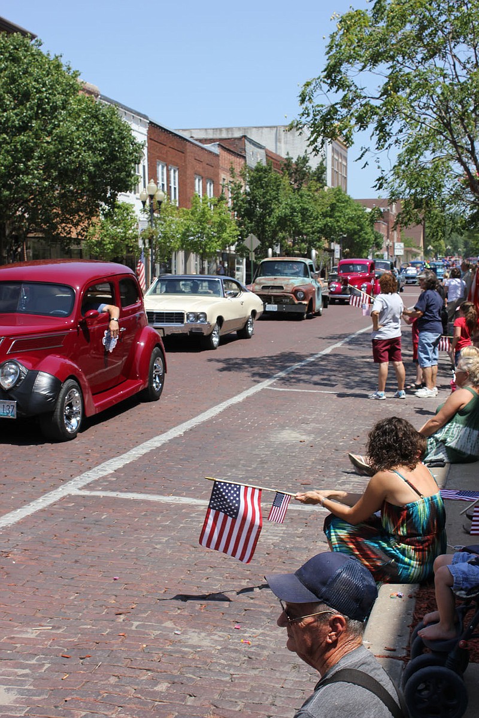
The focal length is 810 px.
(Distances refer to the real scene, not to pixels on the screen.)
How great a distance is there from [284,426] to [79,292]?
9.94 feet

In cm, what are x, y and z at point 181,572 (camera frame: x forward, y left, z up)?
(534, 39, -141)

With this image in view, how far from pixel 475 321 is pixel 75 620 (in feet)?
24.3

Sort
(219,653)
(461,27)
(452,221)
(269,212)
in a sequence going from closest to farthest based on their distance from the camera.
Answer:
1. (219,653)
2. (461,27)
3. (452,221)
4. (269,212)

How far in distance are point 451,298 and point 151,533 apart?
12.9 metres

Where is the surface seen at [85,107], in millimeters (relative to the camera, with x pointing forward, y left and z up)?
(25734, 4903, 8007)

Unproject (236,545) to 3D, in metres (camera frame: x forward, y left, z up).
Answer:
(4.82, 0.02, -1.11)

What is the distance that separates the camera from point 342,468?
815 cm

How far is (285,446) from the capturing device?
9078mm

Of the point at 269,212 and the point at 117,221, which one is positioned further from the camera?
the point at 269,212

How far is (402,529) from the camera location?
4.40 metres

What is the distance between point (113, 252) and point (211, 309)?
56.9ft

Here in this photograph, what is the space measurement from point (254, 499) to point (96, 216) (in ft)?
88.0

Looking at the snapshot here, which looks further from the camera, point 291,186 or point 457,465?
point 291,186

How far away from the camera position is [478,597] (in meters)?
3.77

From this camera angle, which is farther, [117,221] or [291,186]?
[291,186]

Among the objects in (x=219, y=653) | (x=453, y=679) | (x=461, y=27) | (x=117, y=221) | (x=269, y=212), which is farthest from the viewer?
(x=269, y=212)

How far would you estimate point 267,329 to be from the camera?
24.7m

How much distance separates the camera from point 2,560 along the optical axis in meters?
5.50

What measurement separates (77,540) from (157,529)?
2.05 feet

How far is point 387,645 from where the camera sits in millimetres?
4348

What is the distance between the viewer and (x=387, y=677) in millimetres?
2252

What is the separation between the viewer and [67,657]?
13.7 feet
